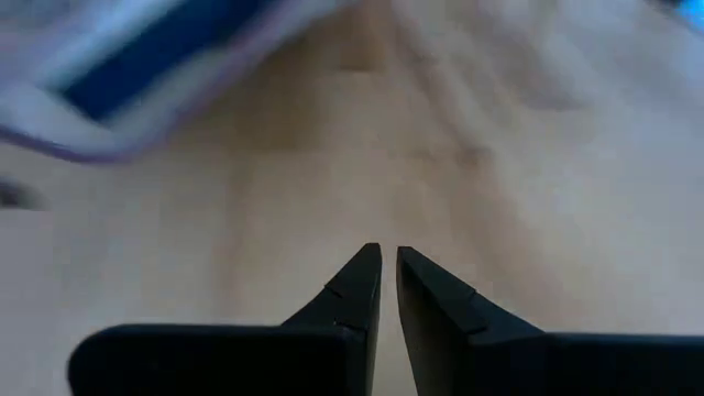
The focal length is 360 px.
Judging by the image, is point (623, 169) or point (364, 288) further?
point (623, 169)

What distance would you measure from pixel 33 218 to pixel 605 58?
0.40 metres

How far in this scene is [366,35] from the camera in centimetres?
30.7

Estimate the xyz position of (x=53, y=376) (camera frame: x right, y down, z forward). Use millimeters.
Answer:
(-107, 62, 125)

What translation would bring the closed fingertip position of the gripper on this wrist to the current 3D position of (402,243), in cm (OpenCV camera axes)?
(1.2, 0.1, 5.7)

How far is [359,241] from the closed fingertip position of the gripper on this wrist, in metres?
0.06

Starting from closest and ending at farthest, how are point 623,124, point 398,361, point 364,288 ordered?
point 364,288 < point 398,361 < point 623,124

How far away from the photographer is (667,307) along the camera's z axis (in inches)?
5.88

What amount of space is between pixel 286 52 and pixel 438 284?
0.851ft

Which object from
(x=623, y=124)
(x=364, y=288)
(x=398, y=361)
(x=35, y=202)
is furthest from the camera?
(x=623, y=124)

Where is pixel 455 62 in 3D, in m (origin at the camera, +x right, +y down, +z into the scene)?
(0.080, -0.111, 0.282)

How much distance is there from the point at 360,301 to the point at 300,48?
266 mm

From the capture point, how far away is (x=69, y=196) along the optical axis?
0.18 m

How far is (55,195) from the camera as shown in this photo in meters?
0.18

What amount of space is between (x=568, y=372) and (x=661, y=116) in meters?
0.29

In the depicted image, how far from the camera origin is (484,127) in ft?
0.75

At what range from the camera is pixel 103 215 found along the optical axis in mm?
172

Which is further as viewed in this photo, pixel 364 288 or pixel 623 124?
pixel 623 124

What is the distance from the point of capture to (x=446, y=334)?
0.202ft

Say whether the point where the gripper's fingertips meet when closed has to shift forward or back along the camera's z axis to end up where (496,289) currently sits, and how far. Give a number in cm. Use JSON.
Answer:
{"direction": "forward", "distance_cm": 4.3}

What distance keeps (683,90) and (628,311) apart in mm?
218

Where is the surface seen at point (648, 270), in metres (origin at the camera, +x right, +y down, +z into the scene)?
(0.134, 0.031, 0.161)

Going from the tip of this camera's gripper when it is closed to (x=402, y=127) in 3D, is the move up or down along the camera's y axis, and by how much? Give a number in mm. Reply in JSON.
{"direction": "up", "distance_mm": 66}

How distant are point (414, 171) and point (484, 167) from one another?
0.04 meters

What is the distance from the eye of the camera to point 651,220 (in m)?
0.18

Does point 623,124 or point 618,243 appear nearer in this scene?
point 618,243

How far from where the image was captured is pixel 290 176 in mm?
193
